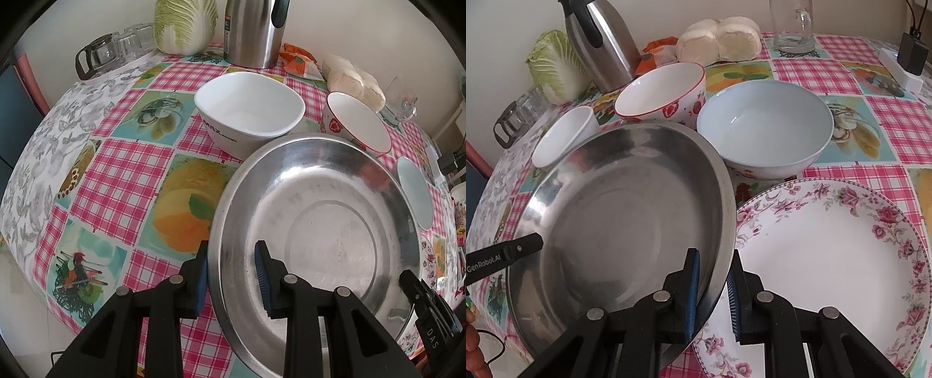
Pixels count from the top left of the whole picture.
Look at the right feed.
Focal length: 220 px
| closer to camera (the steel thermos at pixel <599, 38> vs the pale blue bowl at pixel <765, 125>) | pale blue bowl |
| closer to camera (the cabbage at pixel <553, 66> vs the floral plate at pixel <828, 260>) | floral plate |
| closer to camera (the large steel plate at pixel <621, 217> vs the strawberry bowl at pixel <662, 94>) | large steel plate |
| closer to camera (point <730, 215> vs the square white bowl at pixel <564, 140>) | point <730, 215> |
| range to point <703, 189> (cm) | 16 |
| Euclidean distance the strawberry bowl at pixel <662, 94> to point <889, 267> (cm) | 32 |
